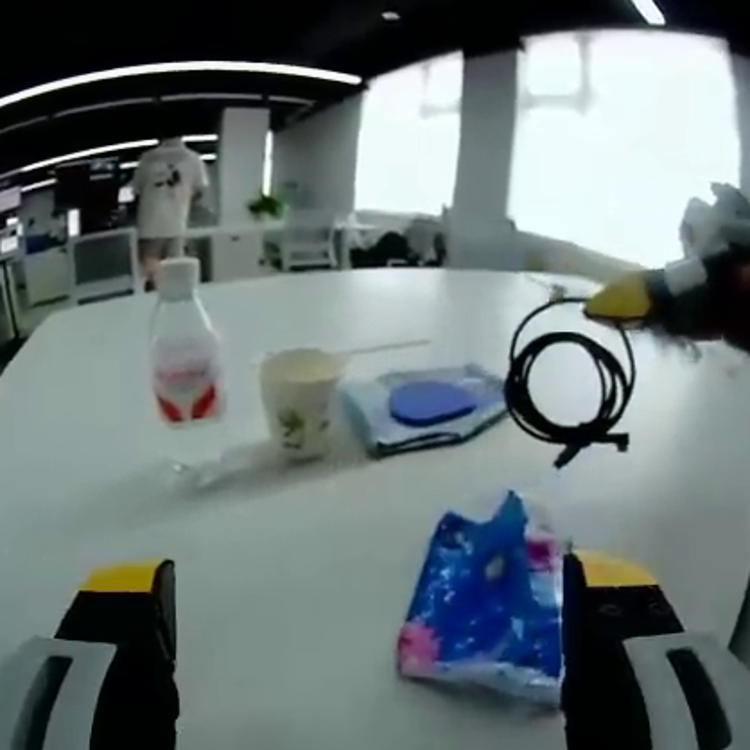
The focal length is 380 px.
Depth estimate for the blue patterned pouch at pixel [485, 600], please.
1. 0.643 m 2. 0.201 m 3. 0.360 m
2
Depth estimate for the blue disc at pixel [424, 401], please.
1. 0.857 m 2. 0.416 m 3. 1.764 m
2
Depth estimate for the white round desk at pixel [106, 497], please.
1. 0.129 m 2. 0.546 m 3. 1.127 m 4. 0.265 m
4
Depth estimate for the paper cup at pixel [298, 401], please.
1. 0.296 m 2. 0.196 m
1
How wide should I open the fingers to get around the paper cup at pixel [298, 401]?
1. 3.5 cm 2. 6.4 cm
2
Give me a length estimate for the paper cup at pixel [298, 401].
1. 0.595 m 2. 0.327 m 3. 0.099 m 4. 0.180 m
3
